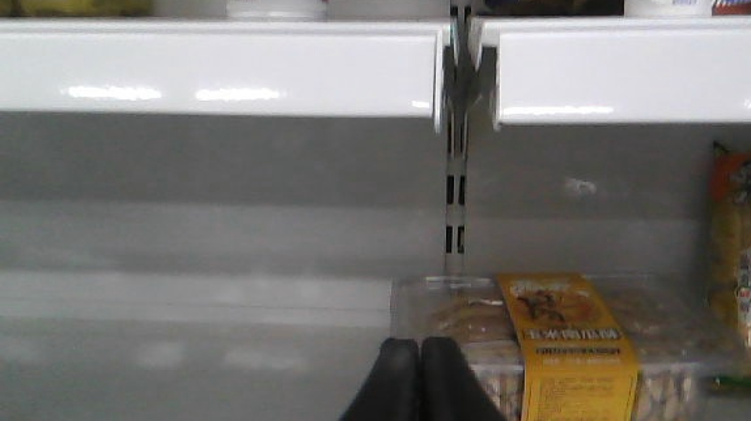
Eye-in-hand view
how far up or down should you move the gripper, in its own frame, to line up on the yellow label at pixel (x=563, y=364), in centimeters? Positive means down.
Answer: 16.5
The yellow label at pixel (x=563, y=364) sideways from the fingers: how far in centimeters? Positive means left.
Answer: -9.4
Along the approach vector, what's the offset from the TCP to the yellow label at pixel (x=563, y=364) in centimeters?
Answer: 25.9
